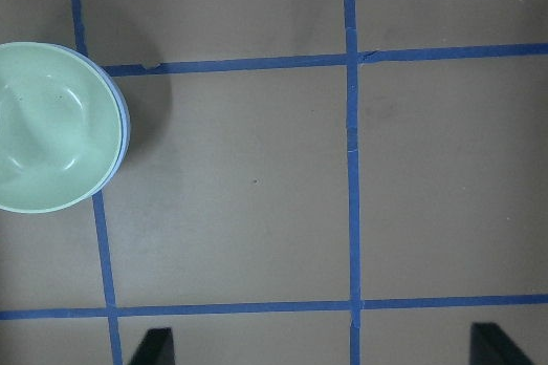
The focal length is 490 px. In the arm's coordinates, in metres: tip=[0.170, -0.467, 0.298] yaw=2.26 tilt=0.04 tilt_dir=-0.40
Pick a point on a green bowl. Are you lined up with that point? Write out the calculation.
Green bowl: at (35, 121)
Spot straight below the gripper: (307, 180)
Offset right in the picture ≈ -0.243 m
Offset up in the picture ≈ 0.064 m
Picture right, in the arm's axes = (cos(yaw), sin(yaw)) = (cos(2.26), sin(2.26)) = (-0.636, 0.772)
Picture up, in the arm's axes = (-sin(yaw), cos(yaw)) = (-0.772, -0.636)
Move = offset right · picture right + offset up · picture up = -0.243 · (-0.636, 0.772) + 0.064 · (-0.772, -0.636) = (0.105, -0.228) m
New position = tip + move = (0.170, -0.467) + (0.105, -0.228) = (0.275, -0.695) m
Length of the move = √(0.105² + (-0.228)²) = 0.251 m
Lined up (within 0.02 m)? 0.251 ≥ 0.02, so no
